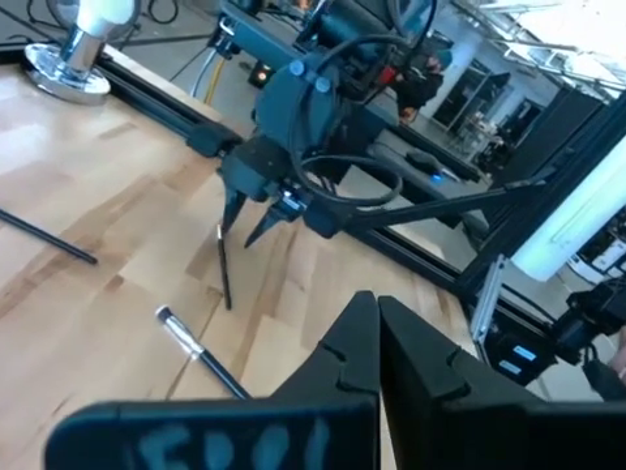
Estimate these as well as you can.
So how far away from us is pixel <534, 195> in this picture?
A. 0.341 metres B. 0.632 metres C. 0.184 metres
B.
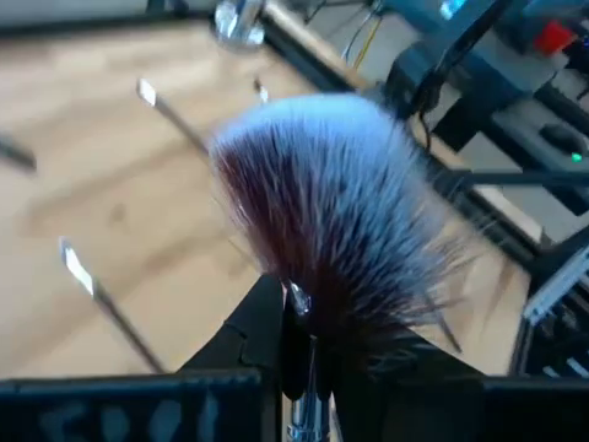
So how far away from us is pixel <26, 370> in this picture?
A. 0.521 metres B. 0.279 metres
B.
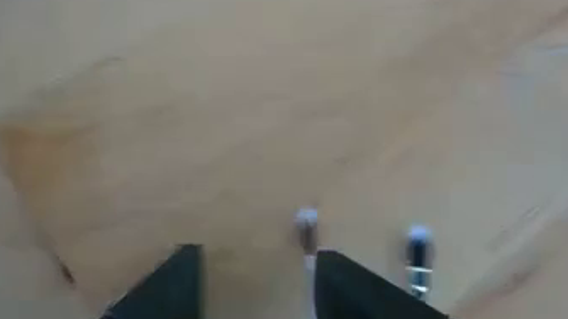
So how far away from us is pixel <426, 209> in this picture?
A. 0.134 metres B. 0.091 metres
A.
